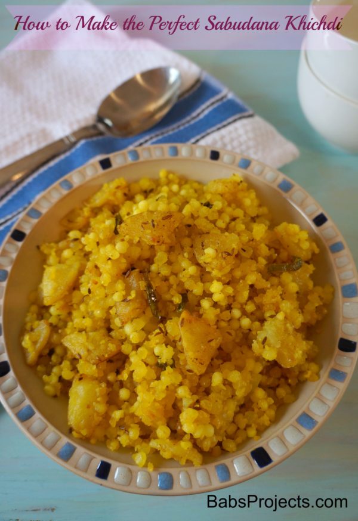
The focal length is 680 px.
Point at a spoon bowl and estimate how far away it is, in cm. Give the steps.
Position in the image: (139, 102)
Endpoints: (100, 129), (179, 74)
Size in pixels = √((179 − 100)² + (129 − 74)²) = 96 px
Physical size ≈ 6.1 cm
Distance from the camera = focal length × physical size / size in pixels = 680 × 6.1 / 96 = 43.2 cm
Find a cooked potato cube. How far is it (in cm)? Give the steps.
Position in the image: (198, 341)
Endpoints: (188, 311), (204, 372)
Size in pixels = √((204 − 188)² + (372 − 311)²) = 63 px
Physical size ≈ 2.7 cm
Distance from the camera = focal length × physical size / size in pixels = 680 × 2.7 / 63 = 29.1 cm
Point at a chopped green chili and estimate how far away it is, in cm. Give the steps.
Position in the image: (151, 297)
Endpoints: (144, 271), (158, 319)
Size in pixels = √((158 − 144)² + (319 − 271)²) = 50 px
Physical size ≈ 2.3 cm
Distance from the camera = focal length × physical size / size in pixels = 680 × 2.3 / 50 = 31.3 cm
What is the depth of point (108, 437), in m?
0.304
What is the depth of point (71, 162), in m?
0.409
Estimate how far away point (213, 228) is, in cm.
31.9
